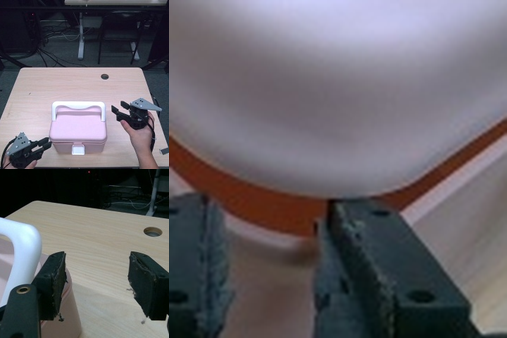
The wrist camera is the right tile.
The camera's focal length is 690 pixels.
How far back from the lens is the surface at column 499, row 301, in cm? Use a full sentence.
The estimated depth of the surface at column 499, row 301 from the camera is 29.4cm.
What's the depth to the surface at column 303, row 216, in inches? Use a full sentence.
Seen from the camera, the surface at column 303, row 216 lies at a depth of 4.1in.
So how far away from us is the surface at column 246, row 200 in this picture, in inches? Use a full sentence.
Relative to the camera, the surface at column 246, row 200 sits at a depth of 4.1in.
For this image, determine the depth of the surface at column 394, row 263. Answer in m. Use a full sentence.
The camera is separated from the surface at column 394, row 263 by 0.085m.
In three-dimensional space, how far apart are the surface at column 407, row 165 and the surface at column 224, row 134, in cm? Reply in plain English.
Straight-line distance, the surface at column 407, row 165 to the surface at column 224, row 134: 2.7cm.
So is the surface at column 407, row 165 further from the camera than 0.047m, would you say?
Yes.
